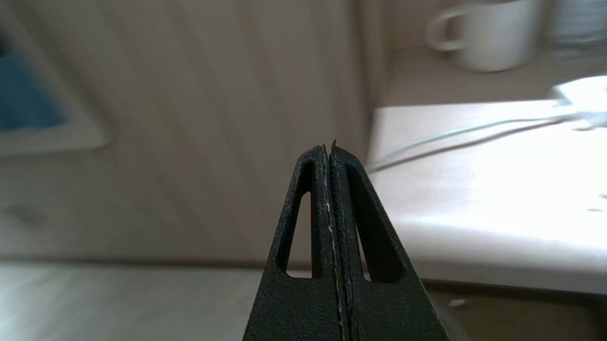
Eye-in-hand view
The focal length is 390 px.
The spot at pixel column 397, row 0 sits 532 mm from the camera.
distance from the spot at pixel column 468, row 38 to the spot at pixel column 397, row 0 is roughly 113 mm
The spot at pixel column 468, row 38 appears at a camera distance of 480 mm.
